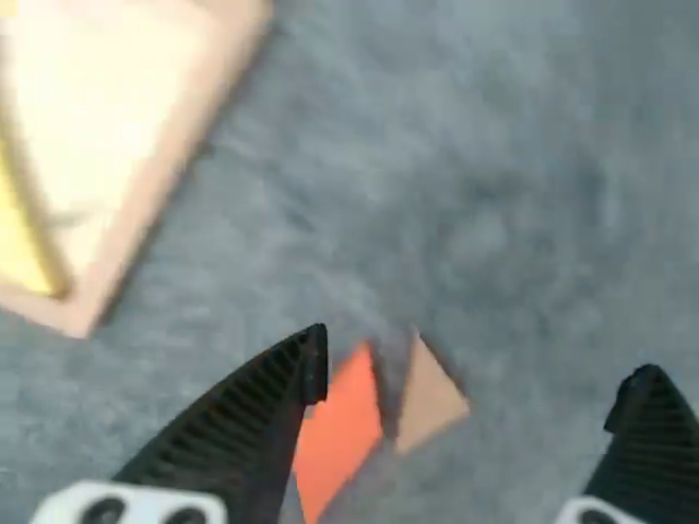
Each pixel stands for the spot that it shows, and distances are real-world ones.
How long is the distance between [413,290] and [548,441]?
0.291 ft

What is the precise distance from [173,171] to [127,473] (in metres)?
0.107

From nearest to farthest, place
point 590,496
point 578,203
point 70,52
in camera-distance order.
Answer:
point 590,496 < point 70,52 < point 578,203

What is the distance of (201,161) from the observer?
0.541ft

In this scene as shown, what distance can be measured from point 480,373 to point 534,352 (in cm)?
2.3

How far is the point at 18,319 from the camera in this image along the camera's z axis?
0.173 metres

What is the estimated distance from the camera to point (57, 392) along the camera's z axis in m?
0.181

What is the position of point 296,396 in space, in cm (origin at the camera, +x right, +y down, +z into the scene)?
(-1.0, 3.0, 10.7)

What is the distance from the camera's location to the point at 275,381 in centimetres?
10.5

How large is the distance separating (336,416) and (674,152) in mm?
156

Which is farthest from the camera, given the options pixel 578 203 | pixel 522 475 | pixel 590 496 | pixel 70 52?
pixel 522 475

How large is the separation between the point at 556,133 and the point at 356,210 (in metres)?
0.074

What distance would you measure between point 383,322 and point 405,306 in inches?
0.40

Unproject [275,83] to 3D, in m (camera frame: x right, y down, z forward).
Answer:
(-0.022, -0.056, 0.161)

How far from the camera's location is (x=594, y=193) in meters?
0.179

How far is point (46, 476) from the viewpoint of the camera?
189mm

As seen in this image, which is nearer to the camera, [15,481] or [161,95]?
[161,95]

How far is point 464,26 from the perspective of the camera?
16.1 cm

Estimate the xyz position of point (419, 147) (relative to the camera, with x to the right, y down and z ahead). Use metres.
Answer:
(0.026, -0.037, 0.170)

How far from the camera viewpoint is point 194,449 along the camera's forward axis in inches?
3.35

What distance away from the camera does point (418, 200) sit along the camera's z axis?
0.174m

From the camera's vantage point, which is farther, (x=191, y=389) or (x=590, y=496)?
(x=191, y=389)

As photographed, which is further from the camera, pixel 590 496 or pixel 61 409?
pixel 61 409
